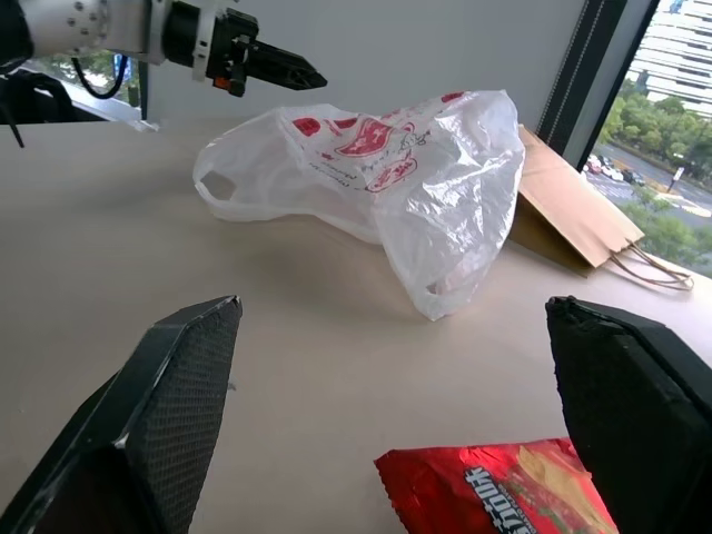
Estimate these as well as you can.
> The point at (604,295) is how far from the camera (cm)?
Looks like 43.8 centimetres.
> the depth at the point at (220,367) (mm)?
About 90 millimetres.
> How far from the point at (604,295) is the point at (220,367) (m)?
Estimated: 0.449 metres.
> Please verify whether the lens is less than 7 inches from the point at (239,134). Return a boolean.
False
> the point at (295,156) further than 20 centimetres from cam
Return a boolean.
True
